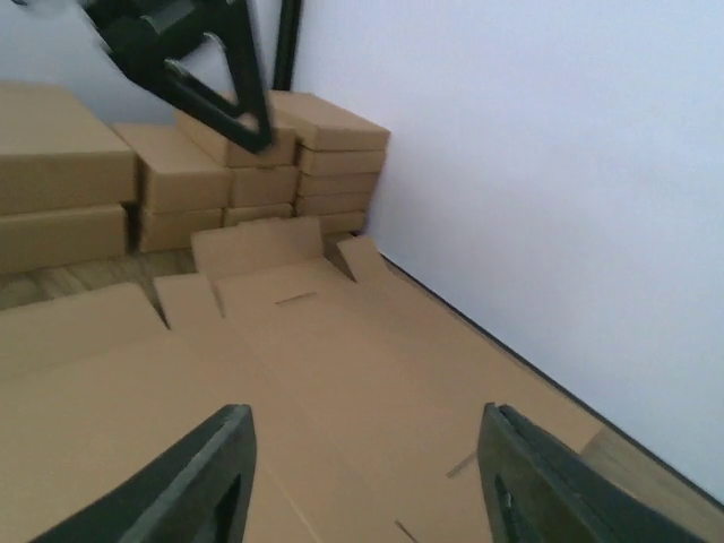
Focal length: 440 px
Question: Compute the depth of the cardboard at pixel (284,375) in camera coordinates. [millimetres]
Answer: 412 millimeters.

Question: Between point (482,151) and point (718,382), which is at greater depth?
Answer: Point (482,151).

Question: Give the 3D distance separating the cardboard at pixel (284,375) and point (614,171). [millimetres]
Answer: 379 millimeters.

Question: Find the distance between point (412,119) and the camera. [millimetres]
Answer: 614 millimeters.

Question: Compute the depth of point (313,241) in camera coordinates. [millimetres]
Answer: 634 millimeters.

Question: Distance of point (252,255) from camera < 880 millimeters? (yes/no)
Answer: Yes.

